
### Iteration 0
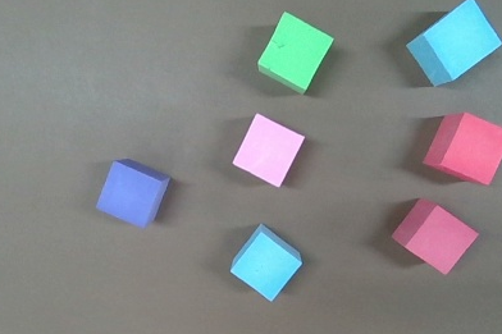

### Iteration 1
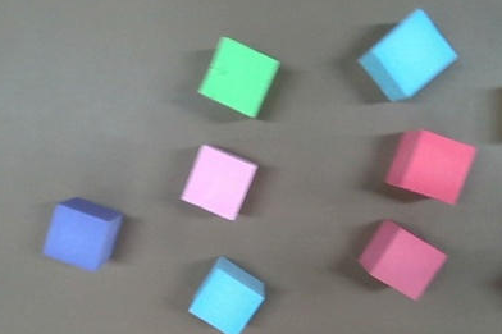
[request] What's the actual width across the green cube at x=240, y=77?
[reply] 6.3 centimetres
